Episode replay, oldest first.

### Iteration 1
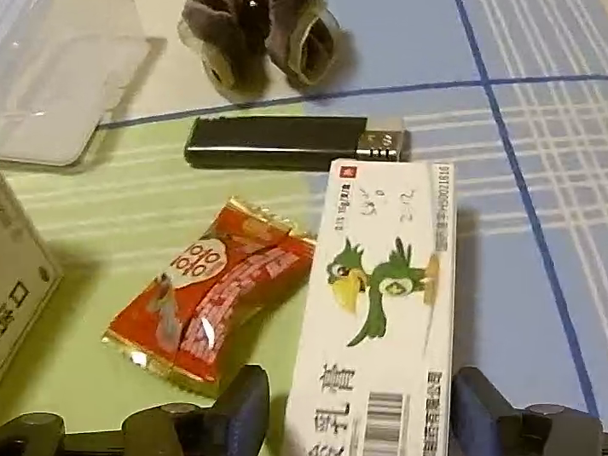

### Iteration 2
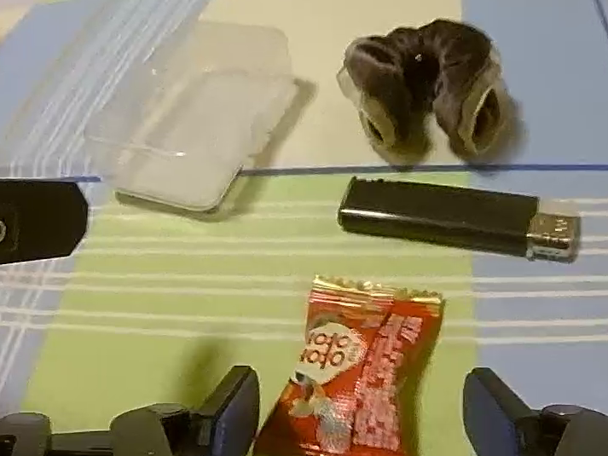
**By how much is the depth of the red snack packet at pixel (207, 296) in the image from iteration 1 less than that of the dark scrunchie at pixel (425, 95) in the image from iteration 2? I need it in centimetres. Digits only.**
5.0

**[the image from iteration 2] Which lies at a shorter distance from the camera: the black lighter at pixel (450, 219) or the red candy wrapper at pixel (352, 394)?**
red candy wrapper

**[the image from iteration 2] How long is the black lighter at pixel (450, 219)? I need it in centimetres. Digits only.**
8.4

